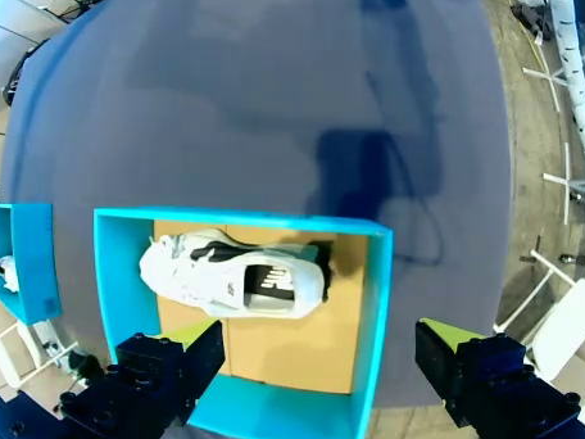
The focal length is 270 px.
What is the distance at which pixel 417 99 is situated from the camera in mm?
355

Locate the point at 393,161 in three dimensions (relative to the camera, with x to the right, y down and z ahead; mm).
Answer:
(144, -85, 366)

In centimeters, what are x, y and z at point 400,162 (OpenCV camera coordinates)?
(15.5, -8.3, 36.4)

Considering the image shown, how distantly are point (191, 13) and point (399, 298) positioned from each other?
66.9 centimetres

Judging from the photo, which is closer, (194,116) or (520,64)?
(194,116)

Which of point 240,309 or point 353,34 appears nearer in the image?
point 240,309

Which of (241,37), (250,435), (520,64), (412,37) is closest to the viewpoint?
(250,435)

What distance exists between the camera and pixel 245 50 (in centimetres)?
40.0

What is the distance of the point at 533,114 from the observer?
93.0 centimetres

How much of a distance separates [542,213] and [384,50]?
4.263 ft

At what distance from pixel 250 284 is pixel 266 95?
0.935 ft

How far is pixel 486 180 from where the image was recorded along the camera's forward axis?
340 mm

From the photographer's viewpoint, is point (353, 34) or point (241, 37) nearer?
point (353, 34)

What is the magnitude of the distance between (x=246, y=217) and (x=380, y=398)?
0.387 metres

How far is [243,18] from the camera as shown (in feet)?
1.311

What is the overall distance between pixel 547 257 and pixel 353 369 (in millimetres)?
1374

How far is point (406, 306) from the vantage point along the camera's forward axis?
370mm

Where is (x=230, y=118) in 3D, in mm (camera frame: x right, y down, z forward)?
(-102, -160, 407)

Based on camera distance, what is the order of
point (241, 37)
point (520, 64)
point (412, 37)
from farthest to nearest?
point (520, 64) > point (241, 37) > point (412, 37)

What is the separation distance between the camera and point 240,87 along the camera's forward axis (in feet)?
1.323

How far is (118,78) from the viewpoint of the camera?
1.494 ft

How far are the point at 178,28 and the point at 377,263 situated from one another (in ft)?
1.879

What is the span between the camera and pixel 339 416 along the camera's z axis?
32.7 cm
